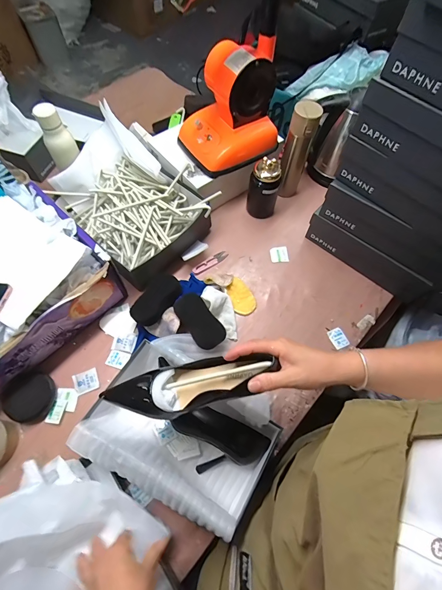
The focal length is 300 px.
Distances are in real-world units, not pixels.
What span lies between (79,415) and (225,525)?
340 millimetres

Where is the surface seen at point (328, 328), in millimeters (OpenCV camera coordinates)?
(244, 77, 682)

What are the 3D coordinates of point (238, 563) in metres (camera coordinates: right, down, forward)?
(0.027, 0.411, 0.460)

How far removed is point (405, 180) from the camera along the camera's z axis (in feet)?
1.70

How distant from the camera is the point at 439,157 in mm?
456

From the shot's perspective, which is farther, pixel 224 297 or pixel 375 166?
pixel 224 297

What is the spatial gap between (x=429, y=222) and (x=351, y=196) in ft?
0.50

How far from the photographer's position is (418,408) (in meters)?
0.26

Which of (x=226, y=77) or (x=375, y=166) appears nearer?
(x=375, y=166)

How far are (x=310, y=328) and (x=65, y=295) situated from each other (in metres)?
0.52

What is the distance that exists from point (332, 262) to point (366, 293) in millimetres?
111

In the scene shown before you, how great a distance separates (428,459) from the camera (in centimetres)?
23.2

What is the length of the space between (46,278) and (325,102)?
0.75m

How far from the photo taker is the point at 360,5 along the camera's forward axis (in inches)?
32.92

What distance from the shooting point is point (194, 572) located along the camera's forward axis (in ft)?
1.63

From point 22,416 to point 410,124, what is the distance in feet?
2.74

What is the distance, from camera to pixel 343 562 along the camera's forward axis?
224 millimetres

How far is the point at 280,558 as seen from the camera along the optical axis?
14.86 inches

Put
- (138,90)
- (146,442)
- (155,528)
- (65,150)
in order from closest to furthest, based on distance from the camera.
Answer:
(155,528) → (146,442) → (65,150) → (138,90)

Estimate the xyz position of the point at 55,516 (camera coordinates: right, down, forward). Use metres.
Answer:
(-0.226, 0.302, 0.410)

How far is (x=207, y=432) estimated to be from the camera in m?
0.53

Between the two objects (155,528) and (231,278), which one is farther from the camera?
(231,278)

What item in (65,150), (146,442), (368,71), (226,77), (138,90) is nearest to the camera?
(146,442)
